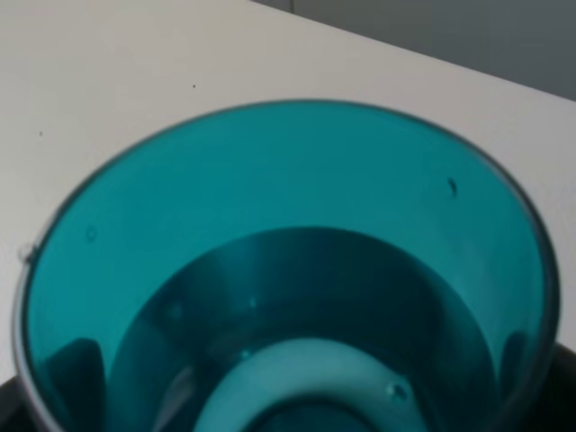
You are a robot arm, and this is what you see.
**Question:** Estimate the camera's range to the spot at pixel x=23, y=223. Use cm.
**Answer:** Approximately 23.4 cm.

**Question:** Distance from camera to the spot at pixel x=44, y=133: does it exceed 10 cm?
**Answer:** Yes

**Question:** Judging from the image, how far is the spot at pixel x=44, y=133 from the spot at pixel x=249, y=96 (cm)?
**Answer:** Estimated: 10.4 cm.

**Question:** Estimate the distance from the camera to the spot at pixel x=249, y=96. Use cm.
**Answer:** 28.3 cm.

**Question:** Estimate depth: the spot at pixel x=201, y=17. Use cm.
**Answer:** That's 34.3 cm.

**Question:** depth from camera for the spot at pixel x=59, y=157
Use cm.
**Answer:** The depth is 26.2 cm.

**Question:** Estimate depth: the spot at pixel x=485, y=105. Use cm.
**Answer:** Roughly 26.2 cm from the viewpoint.

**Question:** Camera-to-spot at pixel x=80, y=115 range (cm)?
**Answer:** Looks like 28.3 cm.

